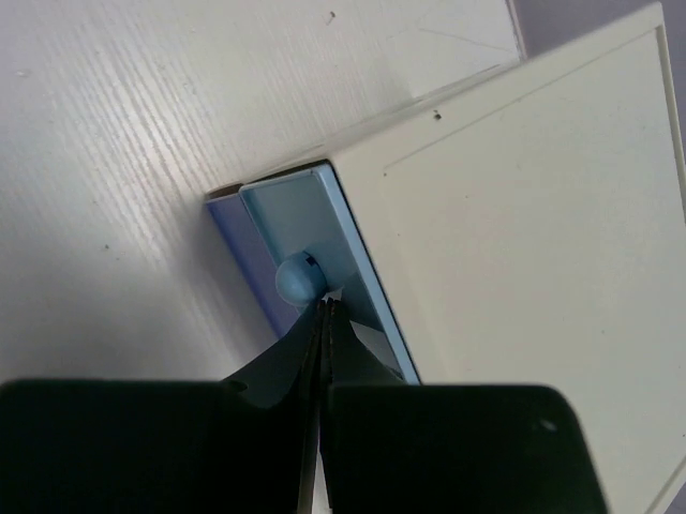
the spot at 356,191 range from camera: 110 mm
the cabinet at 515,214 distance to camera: 141 mm
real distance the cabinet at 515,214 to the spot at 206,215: 174 mm
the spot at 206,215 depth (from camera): 246 mm
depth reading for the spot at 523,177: 142 mm
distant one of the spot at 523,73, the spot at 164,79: the spot at 164,79
